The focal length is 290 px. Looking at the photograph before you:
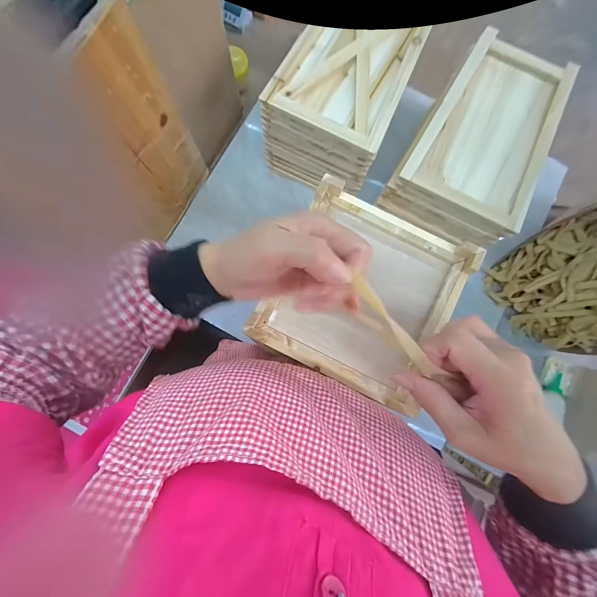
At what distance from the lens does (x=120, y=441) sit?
0.161m

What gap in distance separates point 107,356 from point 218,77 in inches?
24.77

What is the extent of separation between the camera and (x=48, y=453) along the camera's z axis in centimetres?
16.1

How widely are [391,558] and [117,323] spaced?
0.240 meters

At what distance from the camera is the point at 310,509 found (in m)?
0.149

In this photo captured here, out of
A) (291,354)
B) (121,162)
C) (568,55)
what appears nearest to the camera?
(291,354)

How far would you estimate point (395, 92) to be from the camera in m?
0.553

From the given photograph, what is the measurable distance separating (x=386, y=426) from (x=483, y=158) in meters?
0.575

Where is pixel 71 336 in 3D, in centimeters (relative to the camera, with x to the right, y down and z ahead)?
(-17.4, 2.9, 21.9)

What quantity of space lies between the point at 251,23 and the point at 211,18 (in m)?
0.404

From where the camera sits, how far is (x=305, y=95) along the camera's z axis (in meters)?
0.554

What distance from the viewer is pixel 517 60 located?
0.594m

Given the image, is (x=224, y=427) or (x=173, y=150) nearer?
(x=224, y=427)

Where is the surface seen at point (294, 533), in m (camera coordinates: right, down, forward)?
(-0.002, 0.119, 0.140)

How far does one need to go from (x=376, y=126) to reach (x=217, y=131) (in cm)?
38.7

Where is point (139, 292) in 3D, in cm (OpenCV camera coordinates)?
(-12.0, -0.4, 21.6)

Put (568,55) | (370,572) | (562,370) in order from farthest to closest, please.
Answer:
(568,55) > (562,370) > (370,572)

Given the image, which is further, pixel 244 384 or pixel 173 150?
pixel 173 150

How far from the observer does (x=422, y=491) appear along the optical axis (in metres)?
0.191

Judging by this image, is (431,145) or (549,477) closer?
(549,477)

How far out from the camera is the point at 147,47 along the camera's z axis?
0.444 meters

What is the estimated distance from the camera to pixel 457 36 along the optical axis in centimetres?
81.5

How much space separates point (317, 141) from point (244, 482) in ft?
1.948
